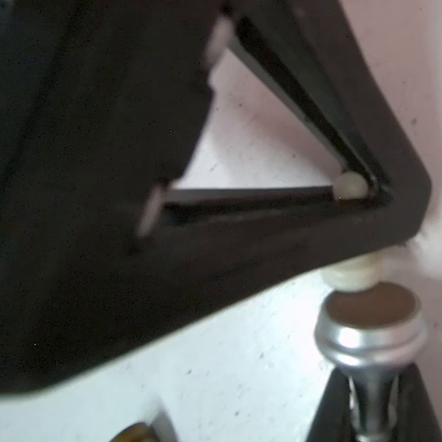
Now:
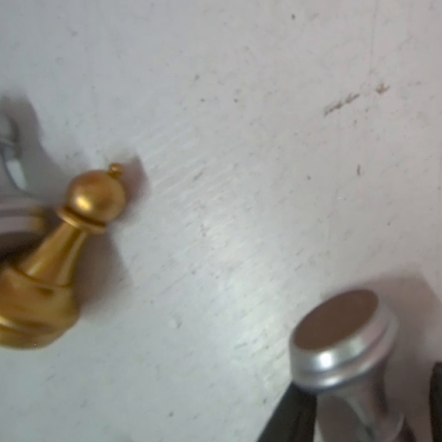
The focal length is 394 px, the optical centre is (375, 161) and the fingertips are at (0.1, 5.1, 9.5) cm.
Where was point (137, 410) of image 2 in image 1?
[165, 369]
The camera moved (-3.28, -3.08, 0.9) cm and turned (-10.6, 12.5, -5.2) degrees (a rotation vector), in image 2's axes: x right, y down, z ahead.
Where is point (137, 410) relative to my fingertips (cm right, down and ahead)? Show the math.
Match in image 1: (165, 369)
Lens distortion: small
With the camera's turn undone = (165, 369) rotated by (10.6, -12.5, 5.2) degrees = (44, 283)
Disparity in y = 283 - 410 = -127 px
Pixels from centre = 283 - 161 = 122 px
Depth = (focal length * move down - pixels from centre * move ahead) / disparity = (394 * (-3.08) - 122 * 0.9) / (-127) = (-1213.52 - 109.8) / (-127) = -1323.32 / (-127) = 10.4 cm
Right of the camera: about -6.3 cm
Down from the camera: about 6.2 cm
From the fingertips = (right, down, depth) - fingertips = (-6.3, 6.2, 10.4) - (0.1, 5.1, 9.5) = (-6.4, 1.1, 0.9) cm
If I closed now, would that point be between the fingertips? no
